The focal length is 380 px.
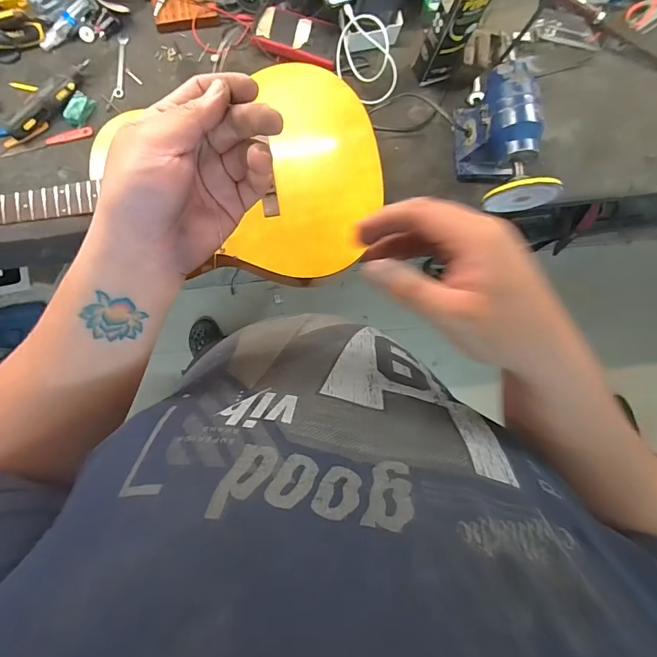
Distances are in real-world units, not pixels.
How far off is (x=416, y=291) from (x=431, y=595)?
0.155m

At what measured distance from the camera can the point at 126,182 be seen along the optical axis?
212mm

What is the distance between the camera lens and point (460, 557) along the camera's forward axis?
0.637 ft

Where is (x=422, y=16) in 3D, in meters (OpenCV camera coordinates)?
(0.191, -0.640, 0.754)

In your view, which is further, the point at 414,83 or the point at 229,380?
the point at 414,83

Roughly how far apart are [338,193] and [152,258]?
0.442 metres

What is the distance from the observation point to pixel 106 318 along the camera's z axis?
25.1 cm

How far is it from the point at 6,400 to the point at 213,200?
208 mm

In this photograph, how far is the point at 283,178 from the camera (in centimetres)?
61.6

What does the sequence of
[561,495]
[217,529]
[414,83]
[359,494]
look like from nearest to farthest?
[217,529]
[359,494]
[561,495]
[414,83]

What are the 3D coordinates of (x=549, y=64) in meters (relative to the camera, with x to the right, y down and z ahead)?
(0.455, -0.549, 0.786)

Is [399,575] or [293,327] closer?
[399,575]

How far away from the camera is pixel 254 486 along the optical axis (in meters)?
0.205

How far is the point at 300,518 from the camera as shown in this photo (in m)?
0.197

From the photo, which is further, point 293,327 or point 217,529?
point 293,327

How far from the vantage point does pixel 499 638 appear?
170 mm

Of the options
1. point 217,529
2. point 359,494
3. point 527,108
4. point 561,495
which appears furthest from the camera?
point 527,108

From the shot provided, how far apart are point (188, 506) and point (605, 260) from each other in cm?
199.6

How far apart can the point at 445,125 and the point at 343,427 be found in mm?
705

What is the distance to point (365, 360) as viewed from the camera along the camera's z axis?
0.351 m

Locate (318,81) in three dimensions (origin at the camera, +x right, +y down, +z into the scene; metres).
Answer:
(-0.018, -0.427, 0.632)

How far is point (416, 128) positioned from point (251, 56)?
36.9 cm

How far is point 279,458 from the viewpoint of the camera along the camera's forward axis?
8.92 inches
